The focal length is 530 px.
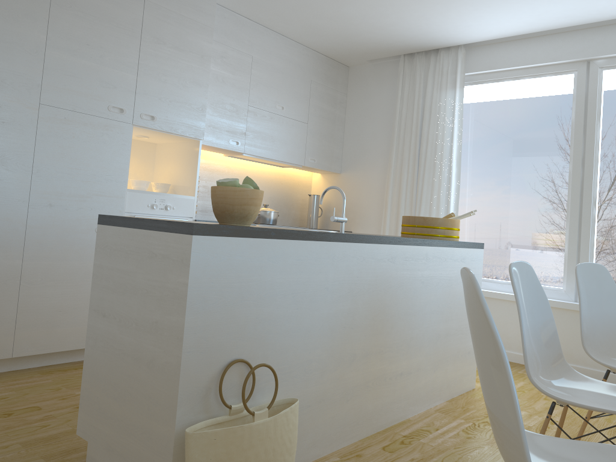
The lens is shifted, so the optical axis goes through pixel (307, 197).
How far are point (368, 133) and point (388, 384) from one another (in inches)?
128

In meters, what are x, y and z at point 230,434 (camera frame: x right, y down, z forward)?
(-0.24, 0.74, 1.67)

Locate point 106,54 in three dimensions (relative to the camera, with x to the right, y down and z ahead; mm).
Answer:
(-1280, -907, 3376)

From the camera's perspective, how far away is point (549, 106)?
4429 millimetres

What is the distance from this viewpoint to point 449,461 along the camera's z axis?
7.60 feet

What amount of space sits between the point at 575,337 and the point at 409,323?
78.9 inches

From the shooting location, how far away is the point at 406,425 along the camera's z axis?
8.87 feet

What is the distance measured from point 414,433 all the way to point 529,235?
2.41 m

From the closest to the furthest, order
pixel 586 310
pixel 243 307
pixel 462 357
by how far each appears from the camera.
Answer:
pixel 243 307
pixel 586 310
pixel 462 357

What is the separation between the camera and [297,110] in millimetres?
5088

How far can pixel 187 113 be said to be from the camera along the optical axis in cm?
387

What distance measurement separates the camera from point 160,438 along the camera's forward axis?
1.71m

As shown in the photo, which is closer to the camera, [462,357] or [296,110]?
[462,357]

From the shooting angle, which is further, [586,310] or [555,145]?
[555,145]

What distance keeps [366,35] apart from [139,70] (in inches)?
83.4

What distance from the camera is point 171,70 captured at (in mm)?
3756

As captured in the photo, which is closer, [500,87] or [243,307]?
[243,307]

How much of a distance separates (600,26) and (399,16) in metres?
1.55

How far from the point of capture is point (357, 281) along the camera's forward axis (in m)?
2.42

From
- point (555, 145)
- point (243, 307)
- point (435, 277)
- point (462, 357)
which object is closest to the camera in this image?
point (243, 307)

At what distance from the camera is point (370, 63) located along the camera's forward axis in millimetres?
5525

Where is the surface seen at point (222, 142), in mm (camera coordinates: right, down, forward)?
(-706, -449, 4386)

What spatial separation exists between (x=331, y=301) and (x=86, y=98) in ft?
6.79
